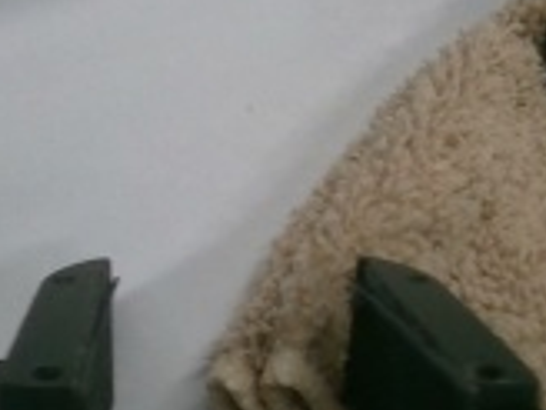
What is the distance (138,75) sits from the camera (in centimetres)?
14.0

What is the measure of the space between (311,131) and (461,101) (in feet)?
0.095

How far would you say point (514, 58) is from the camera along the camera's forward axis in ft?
0.528

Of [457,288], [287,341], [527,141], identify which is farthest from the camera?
[527,141]

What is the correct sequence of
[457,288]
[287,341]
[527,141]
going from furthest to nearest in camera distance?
[527,141], [457,288], [287,341]

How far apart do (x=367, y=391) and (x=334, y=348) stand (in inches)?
0.45

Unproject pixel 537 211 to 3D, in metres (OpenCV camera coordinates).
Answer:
(0.046, 0.002, 0.138)

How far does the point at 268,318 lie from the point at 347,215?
0.025 m

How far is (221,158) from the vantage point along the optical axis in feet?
0.452

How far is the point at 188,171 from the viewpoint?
0.437 feet

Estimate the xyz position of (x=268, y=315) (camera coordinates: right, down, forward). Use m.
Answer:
(-0.001, 0.016, 0.108)

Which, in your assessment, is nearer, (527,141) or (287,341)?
(287,341)

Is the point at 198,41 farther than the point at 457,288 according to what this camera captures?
Yes

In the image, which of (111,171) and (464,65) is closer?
(111,171)

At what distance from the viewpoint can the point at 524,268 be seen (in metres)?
0.128

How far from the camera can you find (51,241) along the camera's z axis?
11.6cm

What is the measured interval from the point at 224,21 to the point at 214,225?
4.9cm

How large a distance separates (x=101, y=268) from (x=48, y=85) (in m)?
0.049

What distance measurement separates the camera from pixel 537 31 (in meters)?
0.165

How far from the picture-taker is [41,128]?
0.413 feet

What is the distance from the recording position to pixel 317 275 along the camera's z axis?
0.362 feet

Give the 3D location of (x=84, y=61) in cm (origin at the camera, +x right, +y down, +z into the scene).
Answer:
(-3.6, -2.7, 13.7)

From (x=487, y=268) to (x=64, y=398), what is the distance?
0.265 ft
